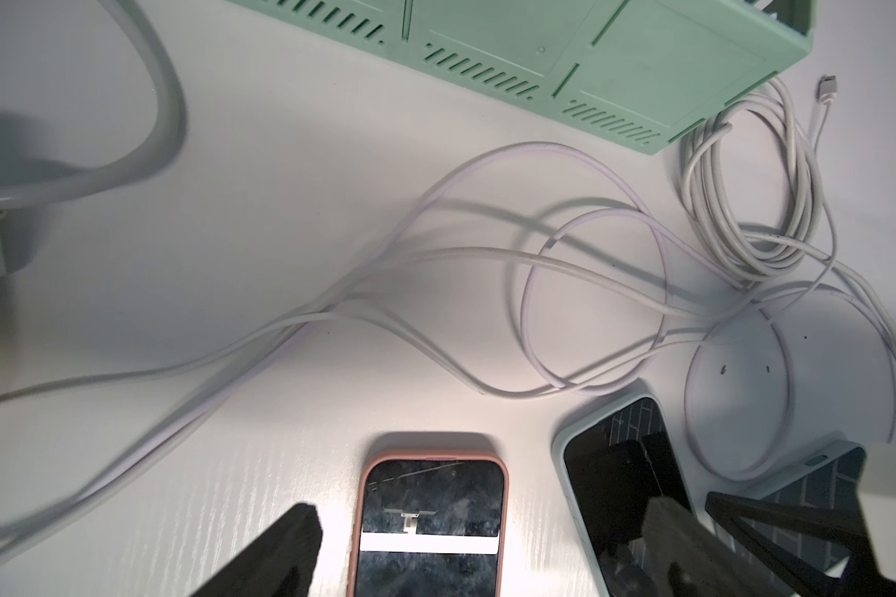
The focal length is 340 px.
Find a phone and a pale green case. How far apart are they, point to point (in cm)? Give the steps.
Phone: pixel (433, 497), depth ≈ 16.8 cm
Pale green case: pixel (625, 58), depth ≈ 15.7 cm
Gap in the image plane ≈ 21.1 cm
Depth gap = 16.8 - 15.7 = 1.1 cm
Total distance = sqrt(gap in the image plane^2 + depth gap^2) = sqrt(21.1^2 + 1.1^2) = 21.1 cm
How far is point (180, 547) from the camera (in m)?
0.14
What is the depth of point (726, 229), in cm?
22.8
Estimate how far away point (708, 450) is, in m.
0.23
